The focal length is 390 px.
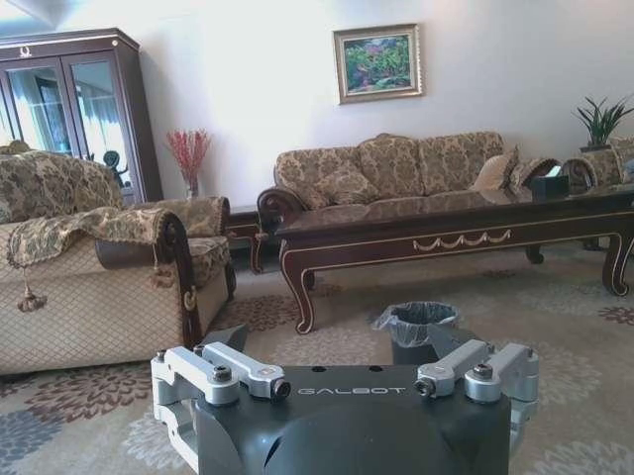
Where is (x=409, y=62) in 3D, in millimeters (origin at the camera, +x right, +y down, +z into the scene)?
(834, -1662, 3597)

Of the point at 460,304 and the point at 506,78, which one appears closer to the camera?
the point at 460,304

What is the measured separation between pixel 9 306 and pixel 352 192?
92.54 inches

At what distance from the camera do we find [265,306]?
230.2cm

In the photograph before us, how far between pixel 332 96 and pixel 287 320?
2.399m

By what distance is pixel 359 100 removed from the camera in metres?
3.648

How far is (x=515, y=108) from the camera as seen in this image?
12.105ft

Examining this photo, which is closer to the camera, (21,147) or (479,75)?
(21,147)

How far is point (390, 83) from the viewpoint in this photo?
3631 mm

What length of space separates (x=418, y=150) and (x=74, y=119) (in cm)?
294.6

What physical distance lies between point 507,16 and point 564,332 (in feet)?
10.617

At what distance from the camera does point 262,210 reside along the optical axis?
114.06 inches

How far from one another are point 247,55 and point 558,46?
2.884 m

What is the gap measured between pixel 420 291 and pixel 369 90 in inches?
86.35

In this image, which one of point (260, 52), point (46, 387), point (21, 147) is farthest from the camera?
point (260, 52)

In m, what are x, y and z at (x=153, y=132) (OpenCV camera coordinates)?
(-1.560, -1.038, 3.654)

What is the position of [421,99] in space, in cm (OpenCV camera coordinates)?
(95.9, -134.6, 366.2)

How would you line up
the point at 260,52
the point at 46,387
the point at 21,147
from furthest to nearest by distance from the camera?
the point at 260,52
the point at 21,147
the point at 46,387

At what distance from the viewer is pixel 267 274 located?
305.4 cm

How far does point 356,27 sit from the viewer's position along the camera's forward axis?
354.1cm

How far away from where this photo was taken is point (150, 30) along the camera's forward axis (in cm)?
350.3

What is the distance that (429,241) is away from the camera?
1.784 m

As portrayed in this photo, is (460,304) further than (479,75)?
No
